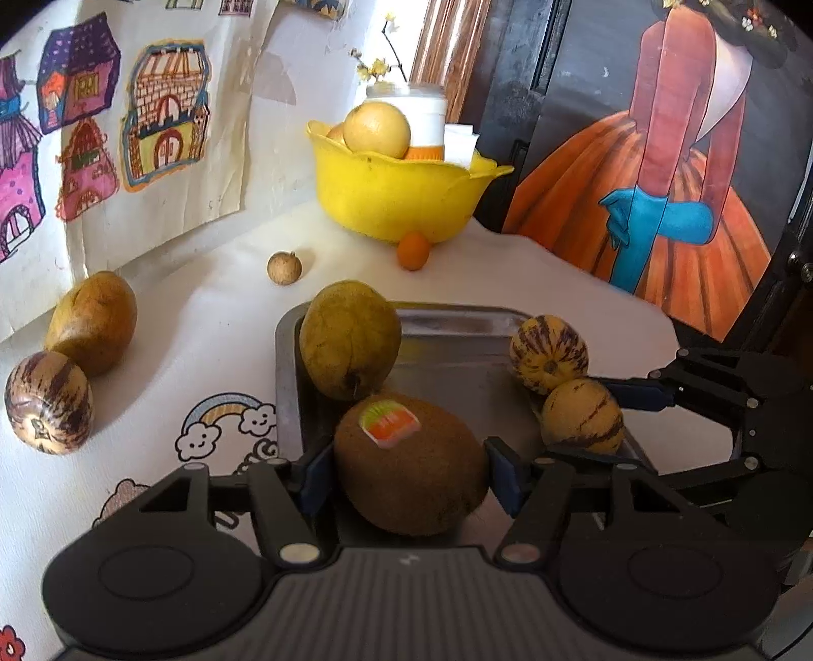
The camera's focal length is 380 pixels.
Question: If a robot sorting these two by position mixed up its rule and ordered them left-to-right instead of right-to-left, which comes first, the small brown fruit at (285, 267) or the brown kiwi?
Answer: the small brown fruit

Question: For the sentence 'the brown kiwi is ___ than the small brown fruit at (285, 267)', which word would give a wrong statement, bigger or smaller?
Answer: smaller

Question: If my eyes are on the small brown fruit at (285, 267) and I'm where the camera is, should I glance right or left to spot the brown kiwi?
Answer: right

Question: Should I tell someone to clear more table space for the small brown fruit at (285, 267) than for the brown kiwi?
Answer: no

